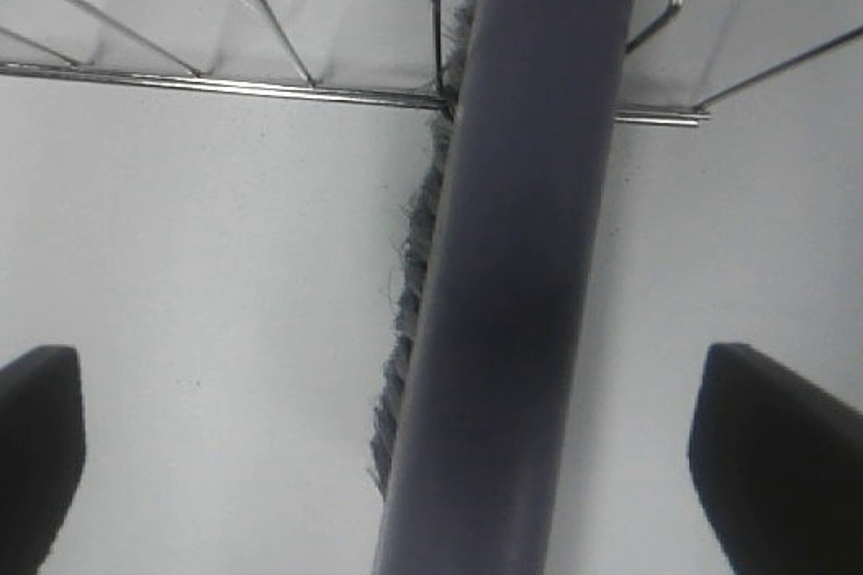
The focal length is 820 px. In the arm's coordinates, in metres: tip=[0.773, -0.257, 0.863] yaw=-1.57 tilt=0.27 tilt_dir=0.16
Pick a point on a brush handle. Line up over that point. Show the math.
Brush handle: pixel (519, 235)
Going straight down, the gripper lands at: (396, 246)
Gap right in the image ≈ 0.023 m
Gap up in the image ≈ 0.020 m
Image right, in the arm's axes = (cos(yaw), sin(yaw)) = (cos(-1.57), sin(-1.57)) = (0.001, -1.000)
Image up, in the arm's axes = (-sin(yaw), cos(yaw)) = (1.000, 0.001)
Move = gap right × image right + gap up × image up = 0.023 × (0.001, -1.000) + 0.020 × (1.000, 0.001) = (0.020, -0.023) m
New position = tip + move = (0.773, -0.257) + (0.020, -0.023) = (0.793, -0.280) m
Length of the move = √(0.020² + (-0.023)²) = 0.030 m
Lined up before moving (within 0.02 m)? 0.030 ≥ 0.02, so no
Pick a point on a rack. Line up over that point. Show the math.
Rack: pixel (259, 22)
Going straight down, the gripper lands at: (396, 246)
Gap right in the image ≈ -0.044 m
Gap up in the image ≈ 0.069 m
Image right, in the arm's axes = (cos(yaw), sin(yaw)) = (cos(-1.57), sin(-1.57)) = (0.001, -1.000)
Image up, in the arm's axes = (-sin(yaw), cos(yaw)) = (1.000, 0.001)
Move = gap right × image right + gap up × image up = -0.044 × (0.001, -1.000) + 0.069 × (1.000, 0.001) = (0.069, 0.044) m
New position = tip + move = (0.773, -0.257) + (0.069, 0.044) = (0.842, -0.213) m
Length of the move = √(0.069² + 0.044²) = 0.082 m
Lined up before moving (within 0.02 m)? 0.082 ≥ 0.02, so no
